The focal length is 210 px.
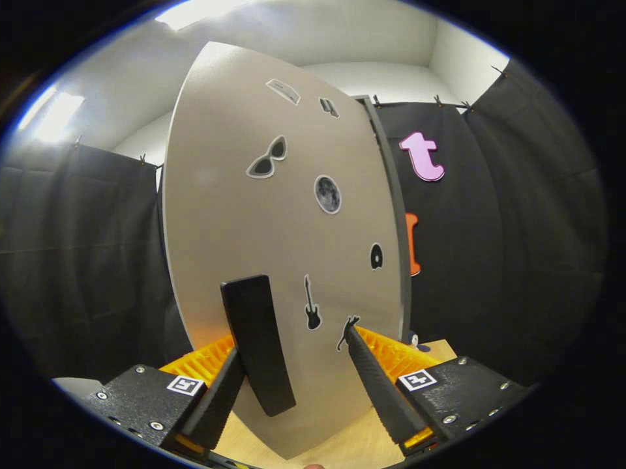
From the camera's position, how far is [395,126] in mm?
845

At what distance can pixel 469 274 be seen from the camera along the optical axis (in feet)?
2.556

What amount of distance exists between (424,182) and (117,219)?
4.871ft

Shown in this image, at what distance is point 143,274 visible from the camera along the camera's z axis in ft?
2.699

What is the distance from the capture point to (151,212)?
0.975 metres

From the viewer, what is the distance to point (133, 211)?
33.37 inches

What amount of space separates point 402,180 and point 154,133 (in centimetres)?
227.9

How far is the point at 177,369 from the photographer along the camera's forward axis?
0.236 feet

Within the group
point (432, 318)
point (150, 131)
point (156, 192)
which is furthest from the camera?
point (150, 131)

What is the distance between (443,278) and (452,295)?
0.383ft

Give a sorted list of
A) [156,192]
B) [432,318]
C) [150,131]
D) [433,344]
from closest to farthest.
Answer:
[433,344] → [432,318] → [156,192] → [150,131]

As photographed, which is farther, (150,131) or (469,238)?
(150,131)

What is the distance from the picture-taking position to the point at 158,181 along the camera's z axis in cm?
105.1

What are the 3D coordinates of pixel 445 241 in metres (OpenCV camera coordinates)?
(0.586, 0.028, 0.817)

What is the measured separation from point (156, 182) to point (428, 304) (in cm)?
171.5

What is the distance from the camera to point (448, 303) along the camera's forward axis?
2.651ft

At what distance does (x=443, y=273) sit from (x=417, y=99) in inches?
42.83

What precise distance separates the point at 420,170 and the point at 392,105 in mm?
428

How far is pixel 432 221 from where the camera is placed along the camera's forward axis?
0.833m

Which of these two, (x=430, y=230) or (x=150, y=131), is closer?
(x=430, y=230)

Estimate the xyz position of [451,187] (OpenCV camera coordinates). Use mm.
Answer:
(625, -249, 794)

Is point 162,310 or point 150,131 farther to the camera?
point 150,131

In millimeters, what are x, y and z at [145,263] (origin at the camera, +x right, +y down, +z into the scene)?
(-873, 165, 854)
